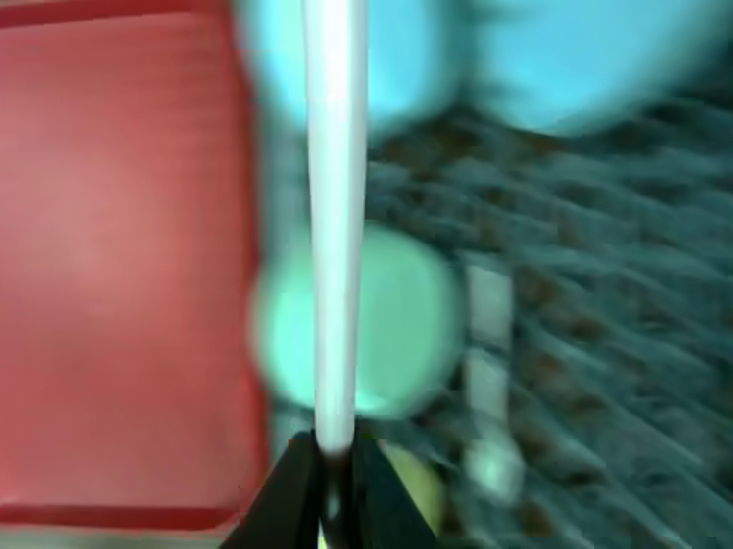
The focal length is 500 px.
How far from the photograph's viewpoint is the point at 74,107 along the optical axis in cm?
36.5

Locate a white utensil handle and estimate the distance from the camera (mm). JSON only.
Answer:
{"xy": [335, 229], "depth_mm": 80}

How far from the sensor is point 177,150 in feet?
1.193

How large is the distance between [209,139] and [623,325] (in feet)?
1.060

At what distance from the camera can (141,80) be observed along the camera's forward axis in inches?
14.24

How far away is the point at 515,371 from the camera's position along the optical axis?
1.164 ft

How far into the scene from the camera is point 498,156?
0.345 metres

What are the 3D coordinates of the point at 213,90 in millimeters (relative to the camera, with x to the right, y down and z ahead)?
(-115, -137, 360)

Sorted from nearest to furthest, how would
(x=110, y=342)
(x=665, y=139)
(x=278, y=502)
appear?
(x=278, y=502) < (x=665, y=139) < (x=110, y=342)

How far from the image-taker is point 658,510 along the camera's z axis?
35.1 cm

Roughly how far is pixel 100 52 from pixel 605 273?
0.403 meters

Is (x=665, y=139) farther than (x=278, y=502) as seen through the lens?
Yes

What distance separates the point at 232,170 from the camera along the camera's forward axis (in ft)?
1.189

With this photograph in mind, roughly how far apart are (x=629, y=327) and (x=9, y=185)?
1.553 ft

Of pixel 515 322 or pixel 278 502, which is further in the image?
pixel 515 322

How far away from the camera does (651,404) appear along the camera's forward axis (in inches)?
13.83

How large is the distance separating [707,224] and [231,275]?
0.330 m

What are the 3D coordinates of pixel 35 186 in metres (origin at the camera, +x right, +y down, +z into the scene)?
(-0.259, -0.069, 0.369)
